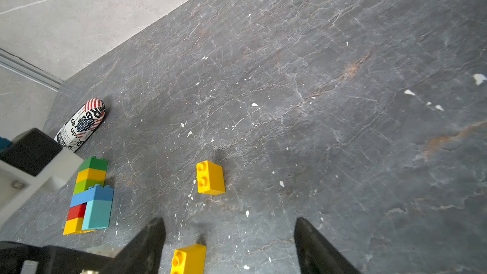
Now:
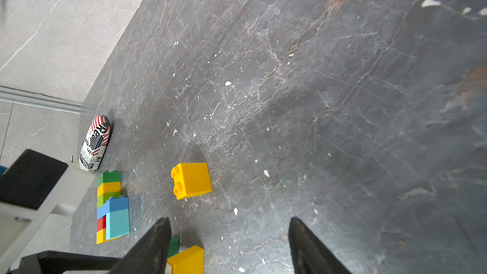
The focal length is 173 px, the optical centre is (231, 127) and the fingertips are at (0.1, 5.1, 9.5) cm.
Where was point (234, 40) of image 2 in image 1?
[265, 72]
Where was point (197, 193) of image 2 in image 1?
[216, 191]
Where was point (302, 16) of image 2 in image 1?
[325, 73]
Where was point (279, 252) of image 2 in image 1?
[286, 251]
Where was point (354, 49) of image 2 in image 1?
[361, 107]
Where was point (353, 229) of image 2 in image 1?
[350, 235]
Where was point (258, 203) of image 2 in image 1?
[271, 208]
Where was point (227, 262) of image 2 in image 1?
[231, 260]
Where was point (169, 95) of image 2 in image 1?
[188, 100]
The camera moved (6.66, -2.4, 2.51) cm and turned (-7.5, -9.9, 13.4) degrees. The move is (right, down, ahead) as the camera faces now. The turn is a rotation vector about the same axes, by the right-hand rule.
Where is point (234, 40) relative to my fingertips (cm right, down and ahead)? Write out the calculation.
Match in image 1: (265, 72)
Lens distortion: small
Without the rotation = (265, 72) rotated by (7.5, 9.9, -13.4) degrees = (282, 32)
Parallax in x = 282 - 234 = 48 px
Pixels from centre = 282 - 231 = 51 px
Depth = (focal length × move right - pixels from centre × move ahead) / parallax = (173 × 6.66 - 51 × 2.51) / 48 = (1152.18 - 128.01) / 48 = 1024.17 / 48 = 21.3 cm
Right of the camera ≈ 0.4 cm
Down from the camera ≈ -10.0 cm
Offset = (right, down, depth) - fingertips = (0.4, -10.0, 21.3) - (0.1, 5.1, 9.5) = (0.3, -15.1, 11.8) cm
Between the fingers? no
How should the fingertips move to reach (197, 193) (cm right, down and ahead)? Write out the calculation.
Match in image 1: (216, 191)
Lens distortion: small
Without the rotation = (216, 191) rotated by (7.5, 9.9, -13.4) degrees = (258, 165)
Parallax in x = 258 - 197 = 61 px
Pixels from centre = 258 - 231 = 27 px
Depth = (focal length × move right - pixels from centre × move ahead) / parallax = (173 × 6.66 - 27 × 2.51) / 61 = (1152.18 - 67.77) / 61 = 1084.41 / 61 = 17.8 cm
Right of the camera ≈ -3.4 cm
Down from the camera ≈ 6.3 cm
Offset = (right, down, depth) - fingertips = (-3.4, 6.3, 17.8) - (0.1, 5.1, 9.5) = (-3.5, 1.2, 8.3) cm
Between the fingers? no
